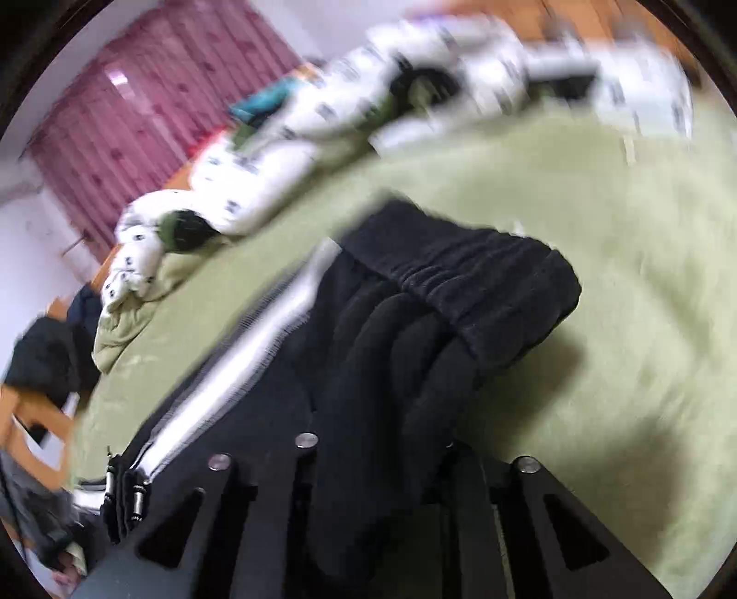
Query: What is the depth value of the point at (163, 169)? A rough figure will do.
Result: 154 centimeters
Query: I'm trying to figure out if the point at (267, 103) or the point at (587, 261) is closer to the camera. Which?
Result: the point at (587, 261)
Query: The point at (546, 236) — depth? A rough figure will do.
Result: 17 centimeters
